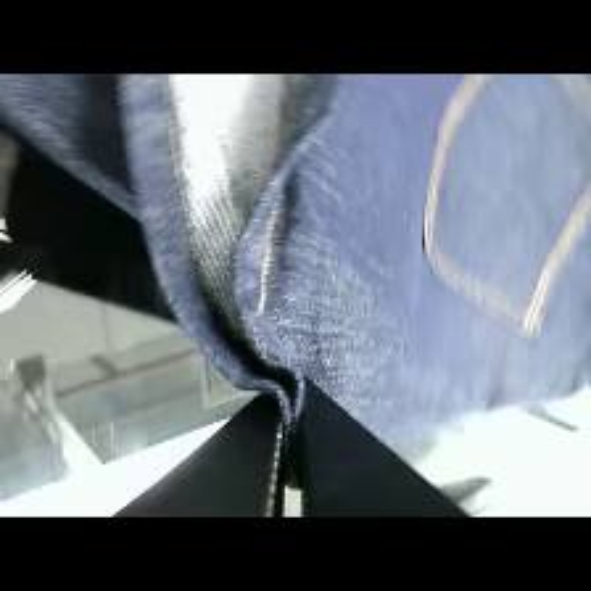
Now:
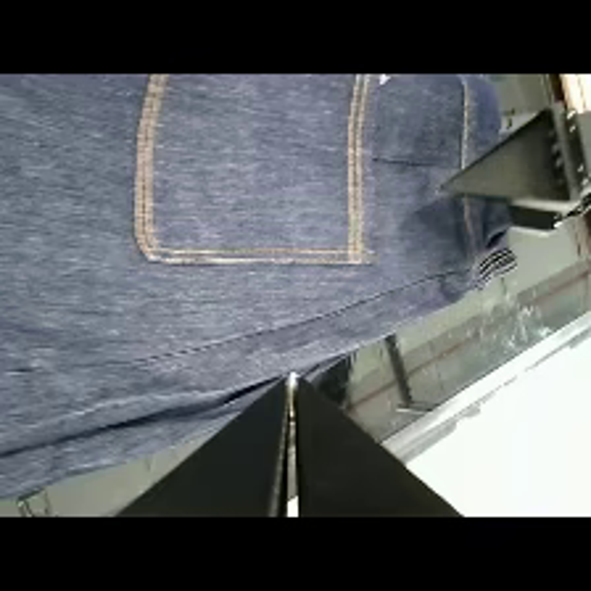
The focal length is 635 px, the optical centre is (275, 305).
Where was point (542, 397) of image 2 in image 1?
out of view
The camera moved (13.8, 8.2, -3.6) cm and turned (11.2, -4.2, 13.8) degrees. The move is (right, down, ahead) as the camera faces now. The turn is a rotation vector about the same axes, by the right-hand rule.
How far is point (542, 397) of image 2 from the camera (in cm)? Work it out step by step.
Match in image 1: out of view, so can't triangulate
Estimated depth ≈ 50.3 cm
